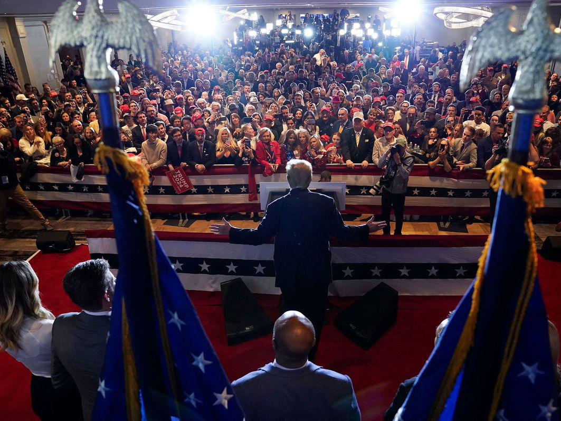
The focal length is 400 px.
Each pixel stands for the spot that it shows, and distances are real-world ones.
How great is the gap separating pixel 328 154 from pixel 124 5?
229 inches

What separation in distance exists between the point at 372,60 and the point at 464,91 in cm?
599

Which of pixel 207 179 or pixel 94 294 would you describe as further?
pixel 207 179

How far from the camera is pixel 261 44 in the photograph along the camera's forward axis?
2229 centimetres

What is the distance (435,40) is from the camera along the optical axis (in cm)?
2477

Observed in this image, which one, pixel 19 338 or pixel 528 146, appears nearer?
pixel 528 146

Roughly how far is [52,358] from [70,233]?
422 cm

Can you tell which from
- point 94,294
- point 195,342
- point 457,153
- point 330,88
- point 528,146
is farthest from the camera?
point 330,88

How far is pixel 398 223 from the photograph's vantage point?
634 cm

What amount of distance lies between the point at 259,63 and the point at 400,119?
35.1 ft

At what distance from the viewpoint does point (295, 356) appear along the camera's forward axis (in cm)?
206

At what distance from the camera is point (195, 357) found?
1.84 m

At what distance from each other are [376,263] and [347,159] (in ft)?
10.2

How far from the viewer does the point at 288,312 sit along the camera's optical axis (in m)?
2.28

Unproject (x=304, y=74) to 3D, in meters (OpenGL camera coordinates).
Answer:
(0.86, 4.84, -14.12)

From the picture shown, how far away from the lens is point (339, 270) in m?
4.71

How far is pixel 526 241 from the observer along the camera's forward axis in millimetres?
1480

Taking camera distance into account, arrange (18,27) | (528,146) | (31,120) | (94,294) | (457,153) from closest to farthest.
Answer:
(528,146) → (94,294) → (457,153) → (31,120) → (18,27)

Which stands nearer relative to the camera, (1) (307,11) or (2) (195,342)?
(2) (195,342)

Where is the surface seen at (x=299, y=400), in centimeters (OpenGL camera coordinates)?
(10, -98, -204)

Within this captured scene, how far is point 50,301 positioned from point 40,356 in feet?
9.12

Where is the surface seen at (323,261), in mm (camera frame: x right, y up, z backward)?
(369, -440, -3389)

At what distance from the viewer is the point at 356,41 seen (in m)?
22.0
